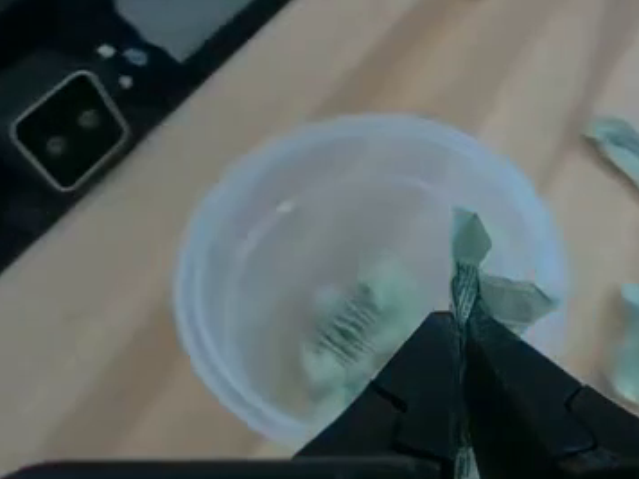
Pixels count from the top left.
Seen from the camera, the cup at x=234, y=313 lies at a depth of 189 mm.
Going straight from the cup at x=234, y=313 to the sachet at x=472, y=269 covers 100 mm.
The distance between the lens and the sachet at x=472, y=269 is 106 mm.
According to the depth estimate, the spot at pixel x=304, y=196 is 202 mm from the camera.
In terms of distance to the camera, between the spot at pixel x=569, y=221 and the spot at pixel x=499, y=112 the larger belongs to the spot at pixel x=499, y=112.
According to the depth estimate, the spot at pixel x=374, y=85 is 313 mm from the camera.
